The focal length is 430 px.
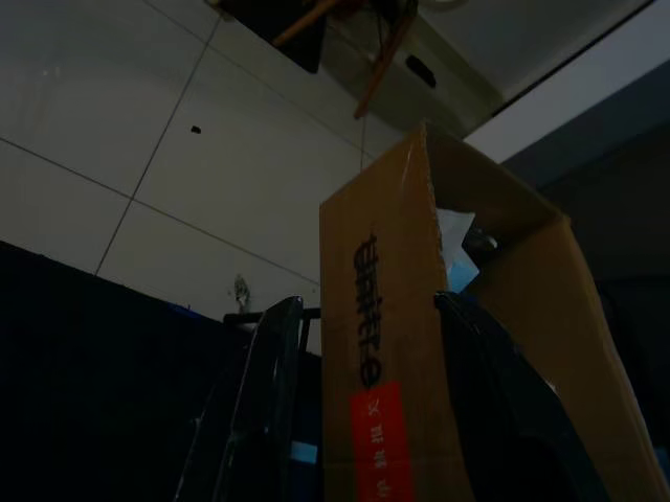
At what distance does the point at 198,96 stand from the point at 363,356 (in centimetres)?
94.6

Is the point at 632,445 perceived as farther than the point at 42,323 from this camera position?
No

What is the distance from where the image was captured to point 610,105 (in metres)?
0.803

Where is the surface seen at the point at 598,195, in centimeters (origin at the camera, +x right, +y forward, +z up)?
(55.2, 85.9, 10.2)

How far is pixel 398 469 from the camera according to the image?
32.9 centimetres

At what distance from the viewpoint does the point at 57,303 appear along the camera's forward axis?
2.299 ft

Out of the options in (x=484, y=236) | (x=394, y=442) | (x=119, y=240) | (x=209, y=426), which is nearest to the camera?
(x=209, y=426)

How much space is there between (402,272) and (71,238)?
26.12 inches

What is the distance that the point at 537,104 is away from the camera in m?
0.912

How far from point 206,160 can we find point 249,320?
427 mm

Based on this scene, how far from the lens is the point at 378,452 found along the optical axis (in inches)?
13.82

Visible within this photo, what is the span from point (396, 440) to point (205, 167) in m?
0.846

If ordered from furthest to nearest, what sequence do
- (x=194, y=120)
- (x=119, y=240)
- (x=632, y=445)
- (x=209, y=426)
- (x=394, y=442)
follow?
(x=194, y=120), (x=119, y=240), (x=632, y=445), (x=394, y=442), (x=209, y=426)

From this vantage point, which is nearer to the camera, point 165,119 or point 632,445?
point 632,445

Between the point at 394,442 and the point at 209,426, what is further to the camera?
the point at 394,442

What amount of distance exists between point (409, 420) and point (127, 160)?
0.825 m

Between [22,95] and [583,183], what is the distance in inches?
45.98

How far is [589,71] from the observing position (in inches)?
33.05

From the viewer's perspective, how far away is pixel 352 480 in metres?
0.369

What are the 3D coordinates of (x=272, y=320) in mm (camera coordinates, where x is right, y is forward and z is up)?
(-13, 93, -17)

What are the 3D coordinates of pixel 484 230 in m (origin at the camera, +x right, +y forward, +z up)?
(0.227, 0.621, 0.021)

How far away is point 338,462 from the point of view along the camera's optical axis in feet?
1.285

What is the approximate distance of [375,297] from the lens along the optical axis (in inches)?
16.08
